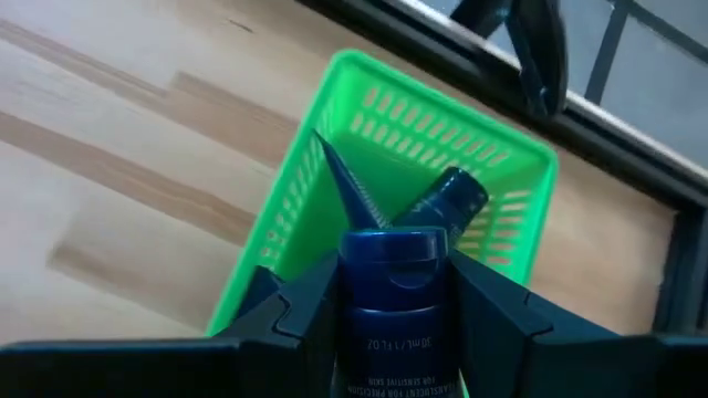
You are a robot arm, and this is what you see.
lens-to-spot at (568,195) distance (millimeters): 232
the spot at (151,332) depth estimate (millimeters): 167
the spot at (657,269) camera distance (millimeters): 235
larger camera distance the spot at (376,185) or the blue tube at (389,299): spot at (376,185)
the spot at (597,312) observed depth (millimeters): 222
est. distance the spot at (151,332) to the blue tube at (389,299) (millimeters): 139
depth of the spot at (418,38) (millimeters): 208
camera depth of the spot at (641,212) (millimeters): 239
